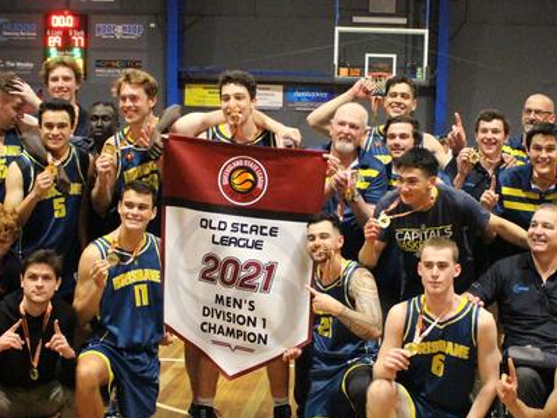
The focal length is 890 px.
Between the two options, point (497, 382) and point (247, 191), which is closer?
point (497, 382)

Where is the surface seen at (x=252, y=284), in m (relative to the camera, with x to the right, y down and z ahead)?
(-0.13, 0.39, 4.54)

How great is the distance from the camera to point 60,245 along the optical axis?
4.62 metres

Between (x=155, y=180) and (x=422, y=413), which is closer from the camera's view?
(x=422, y=413)

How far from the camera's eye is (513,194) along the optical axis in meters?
4.69

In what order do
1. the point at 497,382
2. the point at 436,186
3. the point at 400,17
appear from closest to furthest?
the point at 497,382 → the point at 436,186 → the point at 400,17

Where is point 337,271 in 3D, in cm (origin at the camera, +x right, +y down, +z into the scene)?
(29, 30, 431)

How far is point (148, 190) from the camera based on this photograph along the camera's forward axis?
434 centimetres

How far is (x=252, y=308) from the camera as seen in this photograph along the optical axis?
14.9 feet

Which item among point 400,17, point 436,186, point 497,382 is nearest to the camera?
point 497,382

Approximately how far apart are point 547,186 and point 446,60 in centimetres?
975

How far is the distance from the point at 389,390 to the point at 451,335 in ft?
1.27

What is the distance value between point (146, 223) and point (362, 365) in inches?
50.2

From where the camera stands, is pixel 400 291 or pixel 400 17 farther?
pixel 400 17

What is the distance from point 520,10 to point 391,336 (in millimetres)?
11364

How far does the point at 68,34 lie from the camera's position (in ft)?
47.3

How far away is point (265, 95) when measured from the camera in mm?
14267

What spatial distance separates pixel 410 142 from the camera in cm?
460

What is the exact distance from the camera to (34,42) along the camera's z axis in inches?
572

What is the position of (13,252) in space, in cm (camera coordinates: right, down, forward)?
(-135, 22, 453)

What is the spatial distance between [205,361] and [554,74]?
436 inches

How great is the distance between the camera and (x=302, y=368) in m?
4.70

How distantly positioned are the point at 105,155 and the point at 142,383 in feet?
3.83
